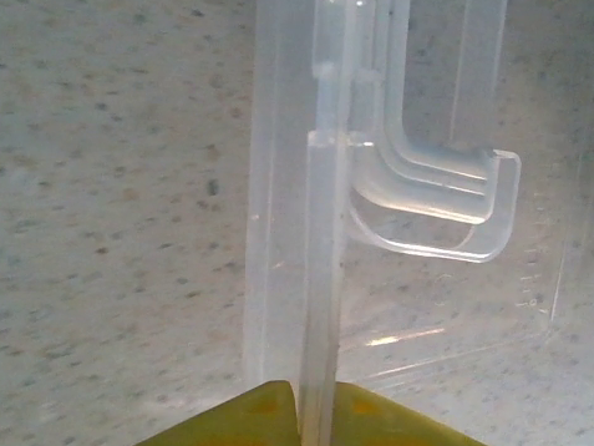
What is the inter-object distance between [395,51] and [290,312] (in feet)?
0.315

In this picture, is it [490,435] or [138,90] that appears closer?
[138,90]

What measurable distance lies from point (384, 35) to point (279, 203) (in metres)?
0.066

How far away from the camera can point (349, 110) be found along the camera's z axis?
16.2cm

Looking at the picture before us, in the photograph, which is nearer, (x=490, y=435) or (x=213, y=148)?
(x=213, y=148)

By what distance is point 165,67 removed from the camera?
0.150 m

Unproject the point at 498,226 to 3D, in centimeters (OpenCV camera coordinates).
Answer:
(7.7, 0.1, 18.4)

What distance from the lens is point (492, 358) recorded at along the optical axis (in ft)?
0.641

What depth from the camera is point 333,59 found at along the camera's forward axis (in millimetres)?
157

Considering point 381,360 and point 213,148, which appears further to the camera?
point 381,360

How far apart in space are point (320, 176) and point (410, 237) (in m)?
0.042

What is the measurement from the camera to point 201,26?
15.0 cm

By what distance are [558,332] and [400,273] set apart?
79 millimetres

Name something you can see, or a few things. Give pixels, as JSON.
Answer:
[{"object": "clear hooked latch", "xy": [436, 208]}]

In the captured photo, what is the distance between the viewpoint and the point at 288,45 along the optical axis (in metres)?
0.154

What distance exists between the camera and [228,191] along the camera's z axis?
0.530ft

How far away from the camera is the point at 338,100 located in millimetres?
160

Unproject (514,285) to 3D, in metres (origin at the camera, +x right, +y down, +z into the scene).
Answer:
(0.087, 0.025, 0.190)
